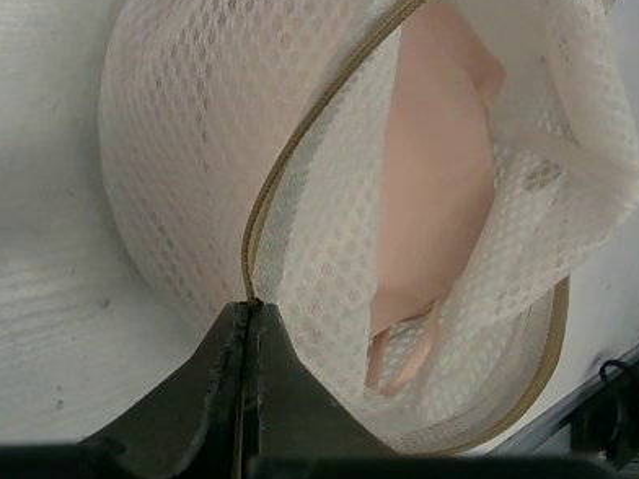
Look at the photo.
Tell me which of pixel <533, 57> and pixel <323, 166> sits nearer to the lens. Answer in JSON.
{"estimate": "pixel <323, 166>"}
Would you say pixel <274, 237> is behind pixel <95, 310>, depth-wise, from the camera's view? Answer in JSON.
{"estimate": false}
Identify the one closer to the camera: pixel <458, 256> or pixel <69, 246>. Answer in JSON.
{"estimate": "pixel <69, 246>"}
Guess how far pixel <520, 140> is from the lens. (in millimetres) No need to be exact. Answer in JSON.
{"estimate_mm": 233}
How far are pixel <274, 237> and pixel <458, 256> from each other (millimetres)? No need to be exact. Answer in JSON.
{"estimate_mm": 105}
